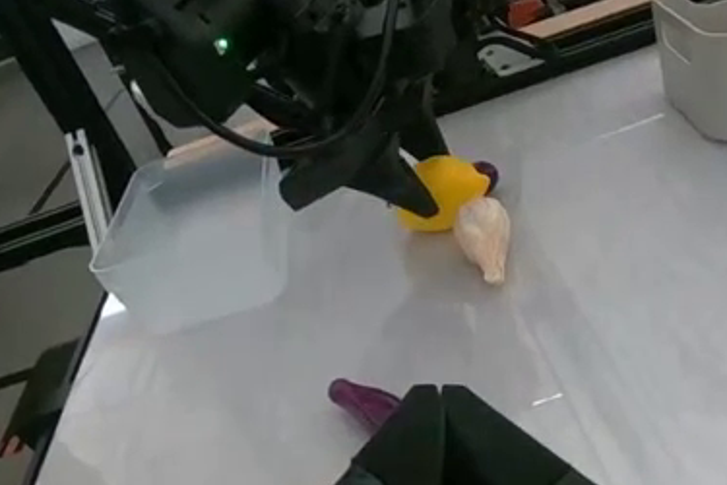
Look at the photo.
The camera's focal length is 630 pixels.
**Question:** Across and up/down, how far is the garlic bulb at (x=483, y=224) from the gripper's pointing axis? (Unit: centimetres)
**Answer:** 5.3 cm right and 4.1 cm down

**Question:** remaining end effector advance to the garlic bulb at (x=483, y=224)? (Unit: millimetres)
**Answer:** 293 mm

